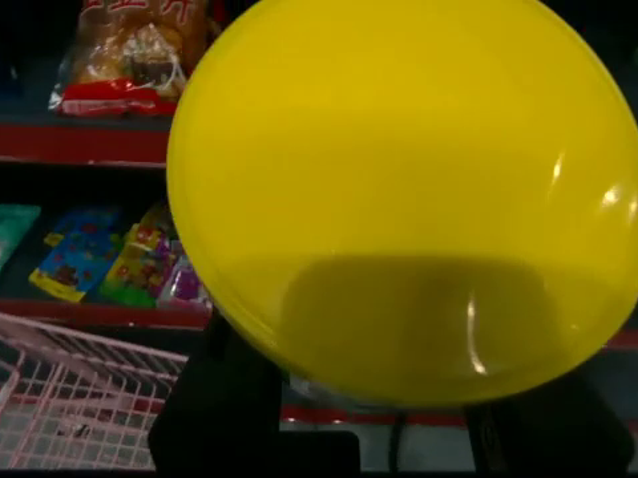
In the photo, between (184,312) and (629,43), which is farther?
(184,312)

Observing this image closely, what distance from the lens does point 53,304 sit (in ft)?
2.615

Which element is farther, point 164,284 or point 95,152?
point 164,284

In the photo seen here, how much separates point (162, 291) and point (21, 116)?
1.280 feet

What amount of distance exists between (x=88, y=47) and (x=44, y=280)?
0.488 m

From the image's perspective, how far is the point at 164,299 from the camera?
79.2 centimetres

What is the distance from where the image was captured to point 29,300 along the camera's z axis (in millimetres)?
798

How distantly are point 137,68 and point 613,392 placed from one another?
1.298m

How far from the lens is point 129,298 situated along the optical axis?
79.8 cm

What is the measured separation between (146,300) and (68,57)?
0.424 metres

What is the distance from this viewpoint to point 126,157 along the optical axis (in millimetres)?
496

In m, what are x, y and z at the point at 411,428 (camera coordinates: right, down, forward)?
(0.240, 0.497, 1.119)

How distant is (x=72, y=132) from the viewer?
0.487m

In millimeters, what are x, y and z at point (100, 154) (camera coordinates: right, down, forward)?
(-249, -95, 496)

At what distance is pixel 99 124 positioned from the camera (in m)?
0.485

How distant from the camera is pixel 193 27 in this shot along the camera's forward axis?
51.8 centimetres
